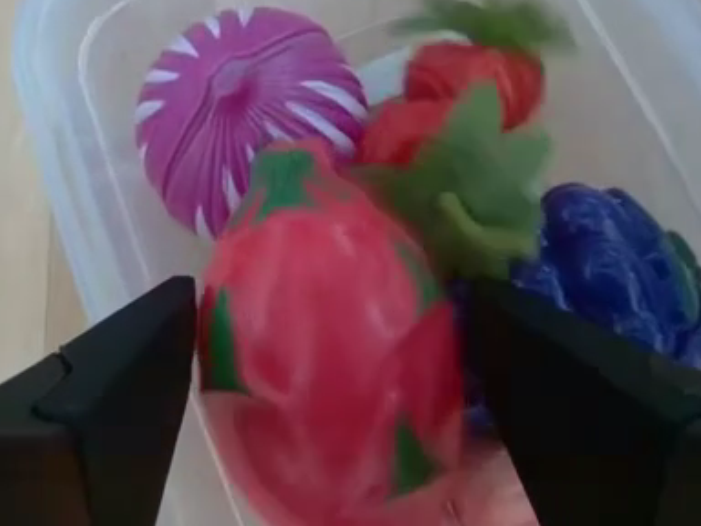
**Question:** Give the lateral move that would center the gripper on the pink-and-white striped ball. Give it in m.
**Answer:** Left: 0.017m

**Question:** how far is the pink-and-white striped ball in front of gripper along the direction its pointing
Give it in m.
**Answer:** 0.025m

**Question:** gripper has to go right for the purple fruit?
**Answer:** Yep

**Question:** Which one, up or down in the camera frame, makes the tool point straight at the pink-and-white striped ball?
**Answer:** Up

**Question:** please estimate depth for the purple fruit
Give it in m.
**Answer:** 0.106m

